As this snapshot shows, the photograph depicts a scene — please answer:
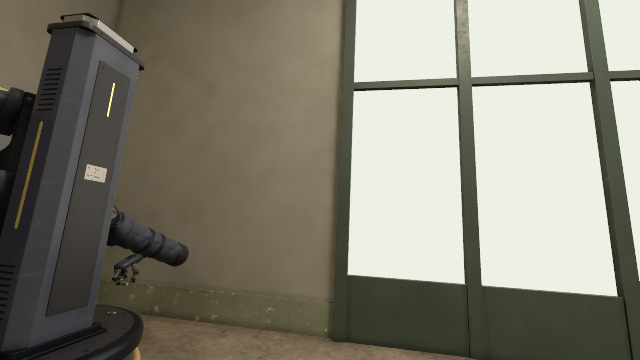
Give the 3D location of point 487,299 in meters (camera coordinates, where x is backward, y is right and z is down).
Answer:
(-1.217, 0.742, 0.529)

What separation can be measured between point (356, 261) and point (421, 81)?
0.994 m

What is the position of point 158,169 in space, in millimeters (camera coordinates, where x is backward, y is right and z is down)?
(-1678, -986, -64)

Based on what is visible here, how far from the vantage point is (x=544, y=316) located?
3.835 feet

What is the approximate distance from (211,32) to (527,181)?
2.014 metres

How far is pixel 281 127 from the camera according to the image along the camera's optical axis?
1587mm

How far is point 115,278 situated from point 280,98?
3.893 feet

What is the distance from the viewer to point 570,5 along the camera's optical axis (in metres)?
1.415

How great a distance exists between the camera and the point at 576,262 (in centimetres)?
120.6

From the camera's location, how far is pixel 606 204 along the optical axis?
1.221 metres

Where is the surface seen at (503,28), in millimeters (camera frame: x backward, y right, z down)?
(-1453, 970, -801)

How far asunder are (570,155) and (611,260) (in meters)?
0.480

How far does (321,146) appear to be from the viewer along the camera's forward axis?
152.4 centimetres

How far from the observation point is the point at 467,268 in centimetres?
124.4

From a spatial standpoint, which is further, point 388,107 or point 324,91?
point 324,91

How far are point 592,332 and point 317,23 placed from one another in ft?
6.628

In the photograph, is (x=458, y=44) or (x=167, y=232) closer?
(x=458, y=44)

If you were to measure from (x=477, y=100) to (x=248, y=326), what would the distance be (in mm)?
1645

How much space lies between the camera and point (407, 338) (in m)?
1.243

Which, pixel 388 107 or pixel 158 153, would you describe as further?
pixel 158 153

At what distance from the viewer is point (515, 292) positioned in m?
1.203
